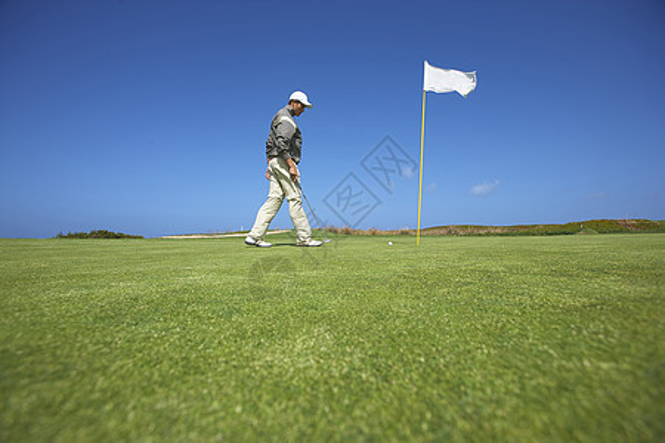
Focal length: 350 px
Estimate how far the khaki pant at pixel (277, 200) lies from the man at pixel (284, 174) in the physical scene. Report lengths in feet. A rough figure will do.
Answer:
~1 ft
Please compute the straight-line distance between the white golf flag at pixel (448, 80) and the gray jacket at pixel (284, 136). Report lengths in feet. A rough figure will do.
Answer:
~8 ft
Camera distance of the man? Report lengths in feet. A rough figure will do.
Answer:
~12 ft
what's the real distance the surface at (441, 83) to the flagpole at pixel (420, 172)
Report lengths in feet. A rough figure will do.
Answer:
~4 ft
depth of the white golf flag
Report lengths in feet. A rough figure will do.
Answer:
~15 ft
From the camera, how far is the flagpole? Report lengths in feet. A rough figure will do.
Answer:
~14 ft
The khaki pant — depth? Report lengths in feet. A rough figure will do.
Answer:
~13 ft
please estimate depth for the gray jacket
Report lengths in feet. A rough figure will do.
Answer:
~12 ft
